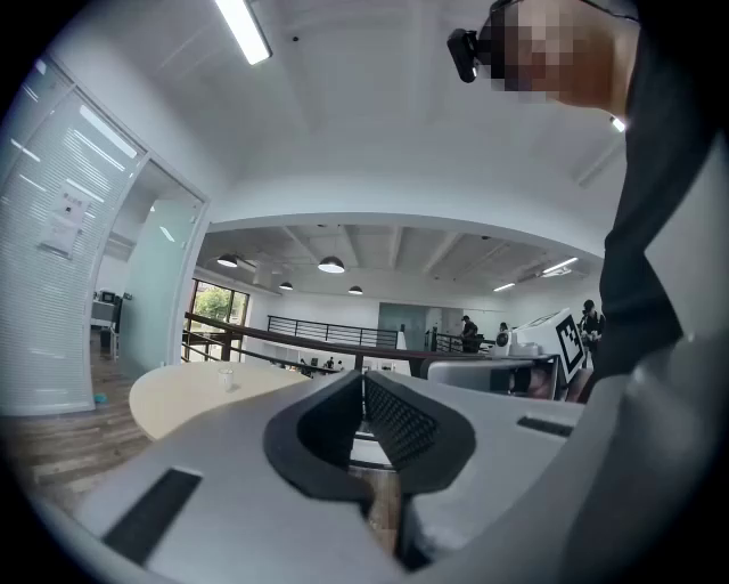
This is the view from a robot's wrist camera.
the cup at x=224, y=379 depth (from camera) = 0.64 metres
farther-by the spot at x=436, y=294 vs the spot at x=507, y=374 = 6.96 metres
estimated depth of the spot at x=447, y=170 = 1.56 metres
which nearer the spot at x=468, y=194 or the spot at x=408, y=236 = the spot at x=468, y=194
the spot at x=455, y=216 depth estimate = 1.39 metres
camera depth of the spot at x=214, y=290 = 5.32 metres
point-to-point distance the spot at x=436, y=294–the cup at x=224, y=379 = 7.47 metres
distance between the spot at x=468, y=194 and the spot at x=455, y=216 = 0.38 metres
